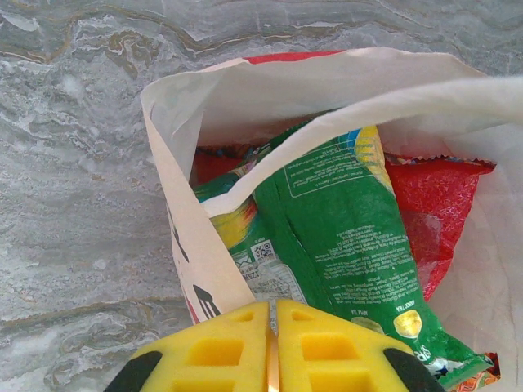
left or right: which way does the red packet at <441, 204> go to reach the green packet at <343, 220>? -> left
In the direction the gripper is pointing, would moving 9.9 cm leave the fingertips short of the green packet at <343, 220>? -> no
